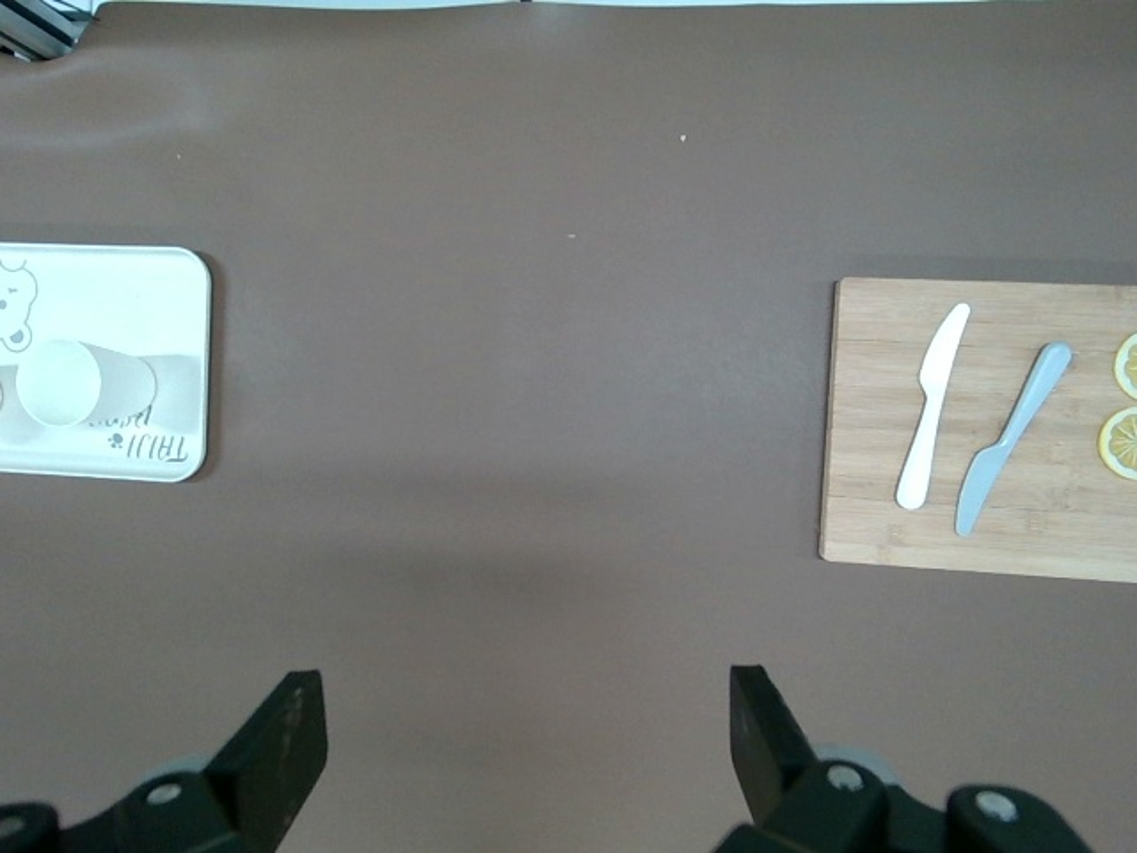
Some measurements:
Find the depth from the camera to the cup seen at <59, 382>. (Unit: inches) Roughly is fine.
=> 23
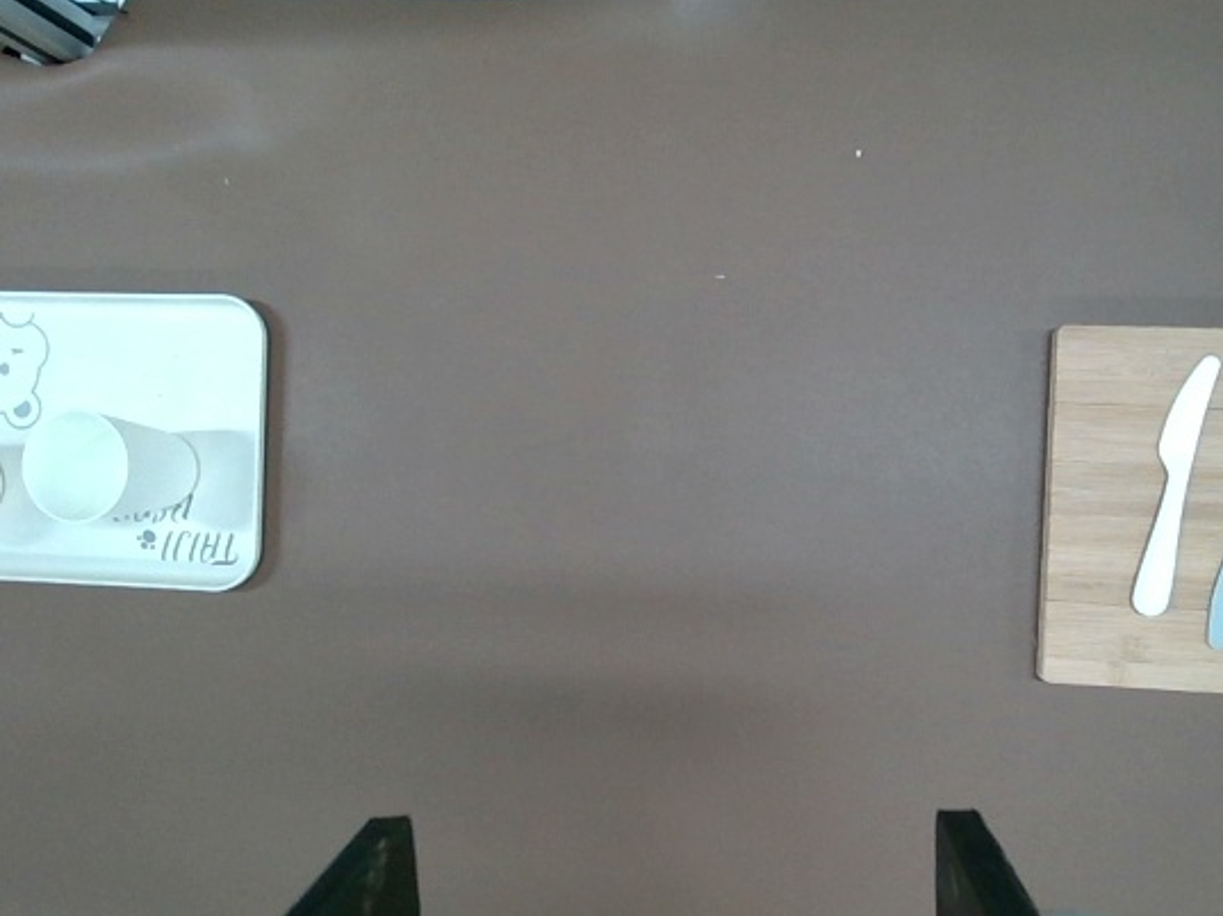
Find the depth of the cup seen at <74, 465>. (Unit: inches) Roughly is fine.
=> 23
